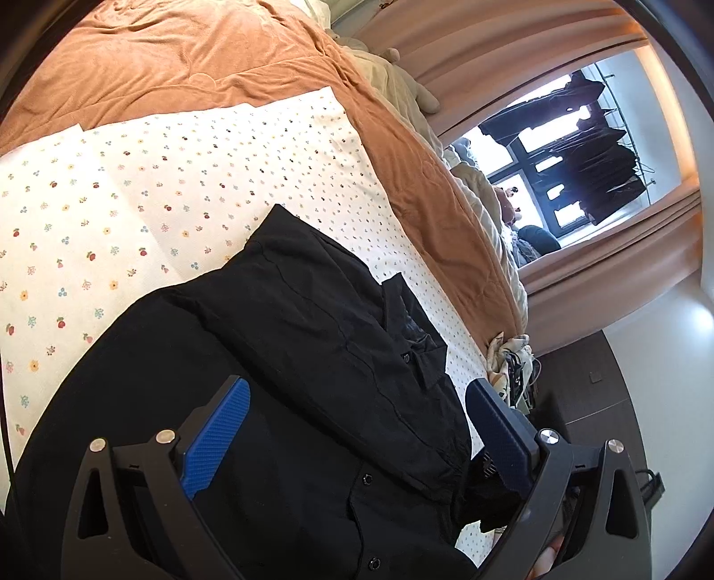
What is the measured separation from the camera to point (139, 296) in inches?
5.77

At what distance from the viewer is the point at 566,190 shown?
1.42 meters

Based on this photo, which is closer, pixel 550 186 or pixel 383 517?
pixel 383 517

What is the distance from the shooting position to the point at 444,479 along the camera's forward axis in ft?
1.02

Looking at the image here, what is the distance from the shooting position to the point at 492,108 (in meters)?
0.92

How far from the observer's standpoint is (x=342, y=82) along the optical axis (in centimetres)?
48.7

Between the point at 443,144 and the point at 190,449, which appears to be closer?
the point at 190,449

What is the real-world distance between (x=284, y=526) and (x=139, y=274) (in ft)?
0.67

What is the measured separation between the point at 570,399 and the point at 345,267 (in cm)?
188.2

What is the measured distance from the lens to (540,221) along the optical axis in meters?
1.93

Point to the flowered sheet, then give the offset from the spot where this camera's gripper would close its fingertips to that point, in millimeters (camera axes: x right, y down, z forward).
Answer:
(133,188), offset (-187, -131, 30)

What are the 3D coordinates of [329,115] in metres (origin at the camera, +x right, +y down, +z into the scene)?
(-0.049, -0.365, 0.444)

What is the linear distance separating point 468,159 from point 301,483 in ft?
5.57

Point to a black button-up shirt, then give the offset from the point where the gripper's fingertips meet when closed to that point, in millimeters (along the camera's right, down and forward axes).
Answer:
(313, 339), offset (-36, -2, 108)

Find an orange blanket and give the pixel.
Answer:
(201, 58)

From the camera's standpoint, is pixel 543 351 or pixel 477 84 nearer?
pixel 477 84

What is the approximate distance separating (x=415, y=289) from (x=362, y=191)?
223 mm

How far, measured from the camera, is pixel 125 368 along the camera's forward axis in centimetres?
11.4

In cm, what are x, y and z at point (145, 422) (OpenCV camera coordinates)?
(-12.0, 6.9, 11.1)

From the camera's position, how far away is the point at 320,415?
217mm
